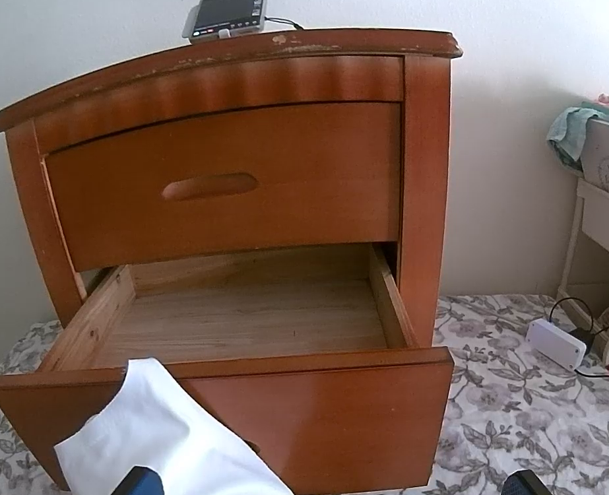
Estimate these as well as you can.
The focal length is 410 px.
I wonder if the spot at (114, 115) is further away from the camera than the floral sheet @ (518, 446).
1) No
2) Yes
1)
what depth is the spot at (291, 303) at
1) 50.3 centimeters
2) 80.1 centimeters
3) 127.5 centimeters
1)
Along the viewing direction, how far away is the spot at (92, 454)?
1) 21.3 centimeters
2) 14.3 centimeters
1)
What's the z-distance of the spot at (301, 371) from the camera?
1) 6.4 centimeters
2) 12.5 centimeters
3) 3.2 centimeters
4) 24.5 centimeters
4)
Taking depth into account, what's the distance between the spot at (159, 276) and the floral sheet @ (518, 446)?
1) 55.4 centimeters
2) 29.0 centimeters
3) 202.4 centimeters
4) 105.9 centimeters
1)
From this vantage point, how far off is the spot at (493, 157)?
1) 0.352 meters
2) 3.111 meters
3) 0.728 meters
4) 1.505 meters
3)
